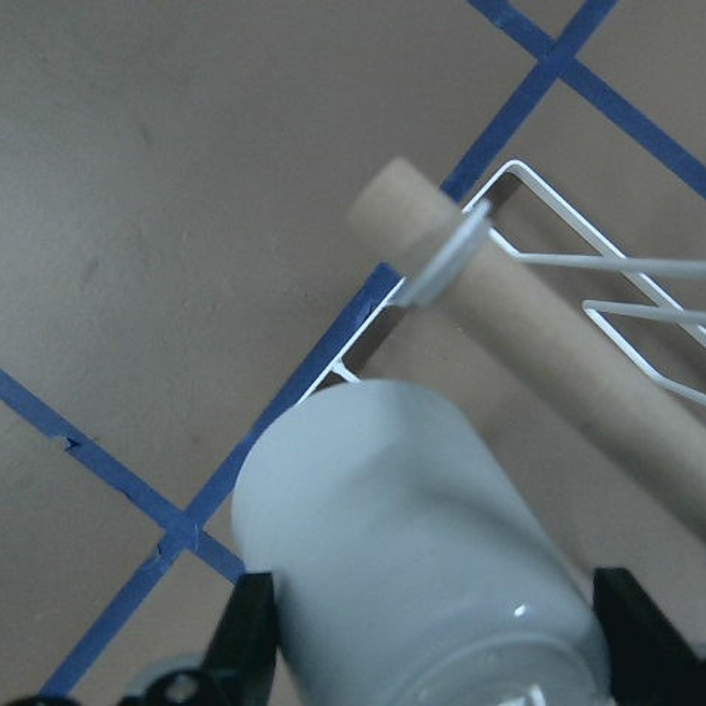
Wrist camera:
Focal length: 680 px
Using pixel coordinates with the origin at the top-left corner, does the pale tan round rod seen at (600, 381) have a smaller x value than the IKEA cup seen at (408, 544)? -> no
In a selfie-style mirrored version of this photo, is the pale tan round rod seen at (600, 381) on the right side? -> no
